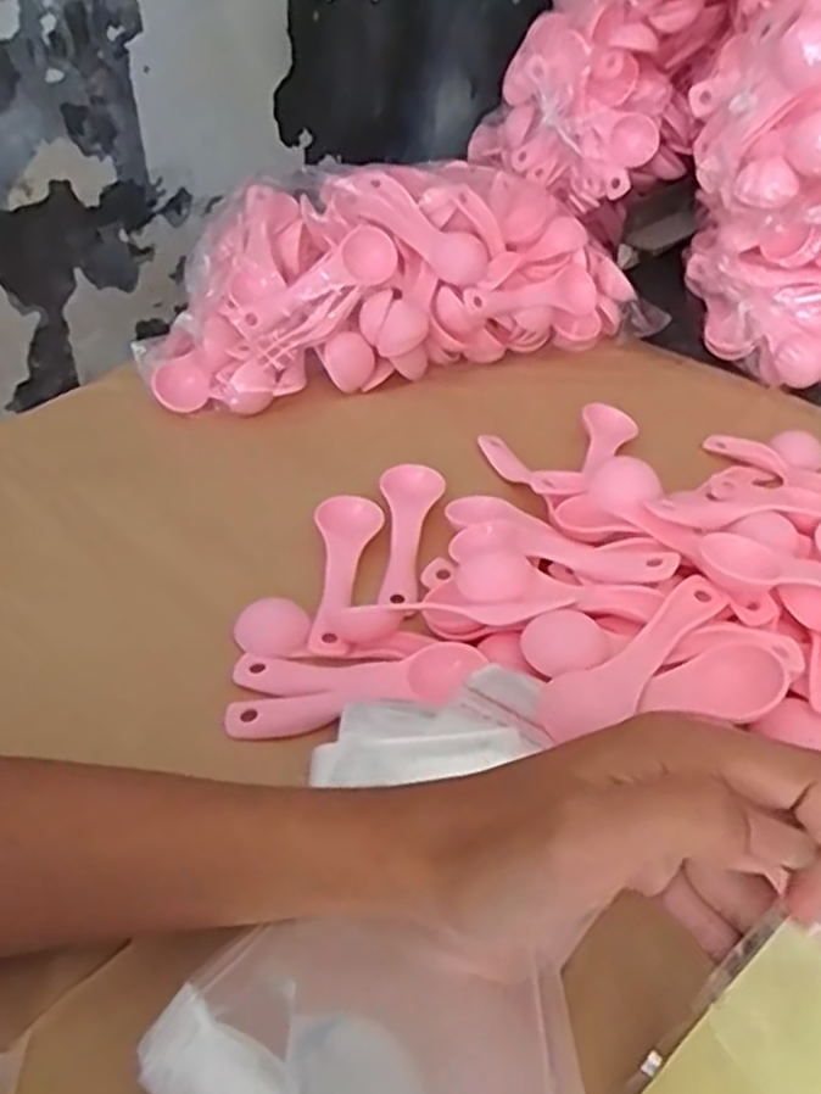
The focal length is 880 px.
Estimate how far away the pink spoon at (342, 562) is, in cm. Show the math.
Edges: (351, 496), (341, 656)
Real span across the view ≈ 8.0 cm
Apparent span = sqrt((351 - 341)^2 + (656 - 496)^2) = 160 px
Distance = focal length * real span / apparent span = 880 * 8.0 / 160 = 44.0 cm
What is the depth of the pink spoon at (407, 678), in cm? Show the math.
Edges: (233, 678), (487, 660)
Real span across the view ≈ 10.9 cm
Apparent span = sqrt((487 - 233)^2 + (678 - 660)^2) = 255 px
Distance = focal length * real span / apparent span = 880 * 10.9 / 255 = 37.6 cm
